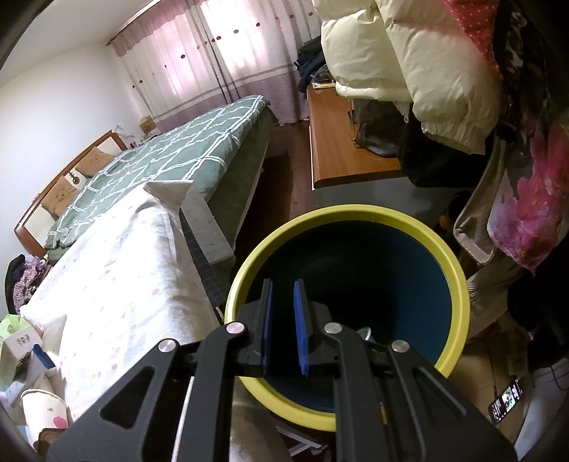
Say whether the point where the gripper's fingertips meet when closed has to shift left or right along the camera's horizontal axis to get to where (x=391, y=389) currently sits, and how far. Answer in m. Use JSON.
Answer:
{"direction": "right", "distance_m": 0.036}

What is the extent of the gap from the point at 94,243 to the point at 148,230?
153 mm

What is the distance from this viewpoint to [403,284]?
0.789 feet

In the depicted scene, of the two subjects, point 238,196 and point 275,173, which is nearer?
point 238,196

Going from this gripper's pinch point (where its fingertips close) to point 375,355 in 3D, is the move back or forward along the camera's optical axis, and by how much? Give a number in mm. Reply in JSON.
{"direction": "back", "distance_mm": 62}

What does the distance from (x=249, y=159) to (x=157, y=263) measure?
1.140 m

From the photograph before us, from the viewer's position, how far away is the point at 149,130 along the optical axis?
2.704m

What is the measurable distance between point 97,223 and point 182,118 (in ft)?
9.686

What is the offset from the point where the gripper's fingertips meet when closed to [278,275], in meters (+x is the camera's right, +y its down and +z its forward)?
(-0.006, 0.015, 0.129)

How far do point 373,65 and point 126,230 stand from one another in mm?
394

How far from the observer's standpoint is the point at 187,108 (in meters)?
2.453

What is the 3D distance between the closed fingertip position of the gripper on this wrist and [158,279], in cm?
14.1

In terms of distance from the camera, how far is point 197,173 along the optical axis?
80.4 centimetres

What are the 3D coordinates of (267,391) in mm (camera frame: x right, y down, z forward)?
(-12, 123, 137)

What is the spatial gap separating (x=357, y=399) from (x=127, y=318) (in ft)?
0.703

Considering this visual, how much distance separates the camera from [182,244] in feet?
0.982

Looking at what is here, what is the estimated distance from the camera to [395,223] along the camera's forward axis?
222 millimetres

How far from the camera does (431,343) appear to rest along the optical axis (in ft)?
0.501

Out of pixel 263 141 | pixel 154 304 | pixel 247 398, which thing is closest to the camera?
pixel 247 398

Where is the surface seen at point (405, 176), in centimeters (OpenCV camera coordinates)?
(31.0, -14.1, 47.5)

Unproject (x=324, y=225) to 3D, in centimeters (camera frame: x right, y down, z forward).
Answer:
(5.1, -0.9, 25.8)

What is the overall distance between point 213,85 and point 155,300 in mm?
2938

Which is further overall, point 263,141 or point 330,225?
point 263,141

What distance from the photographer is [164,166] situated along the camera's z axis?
41.46 inches

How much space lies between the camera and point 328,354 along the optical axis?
0.067 m

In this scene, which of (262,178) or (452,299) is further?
(262,178)

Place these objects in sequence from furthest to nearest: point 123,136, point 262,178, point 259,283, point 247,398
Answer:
point 123,136
point 262,178
point 259,283
point 247,398
